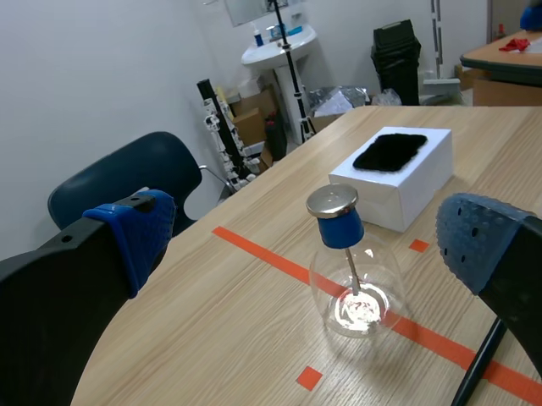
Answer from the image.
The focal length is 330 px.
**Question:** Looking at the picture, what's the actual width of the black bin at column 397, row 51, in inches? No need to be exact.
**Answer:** Maybe 12 inches.

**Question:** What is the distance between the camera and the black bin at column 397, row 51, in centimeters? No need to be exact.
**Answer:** Somewhere near 215 centimeters.

